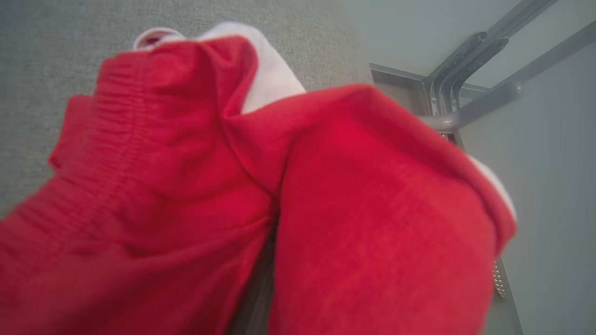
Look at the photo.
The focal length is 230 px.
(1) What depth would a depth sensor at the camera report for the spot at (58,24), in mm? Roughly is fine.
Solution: roughly 119mm
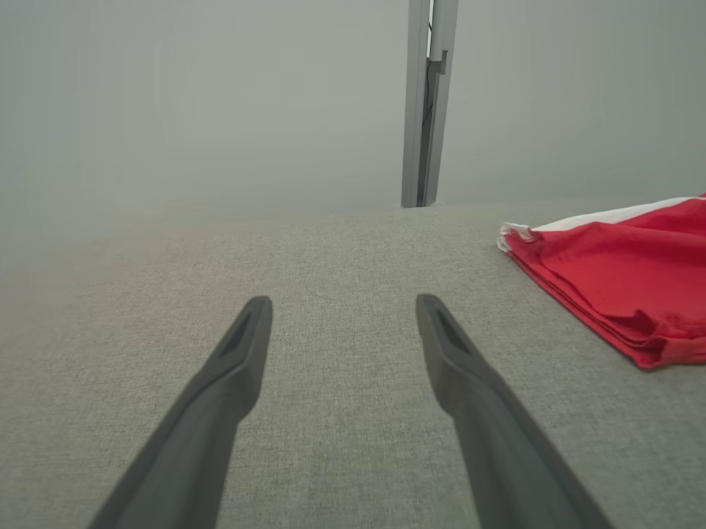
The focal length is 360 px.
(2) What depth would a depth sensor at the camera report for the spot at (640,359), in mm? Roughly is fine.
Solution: roughly 195mm
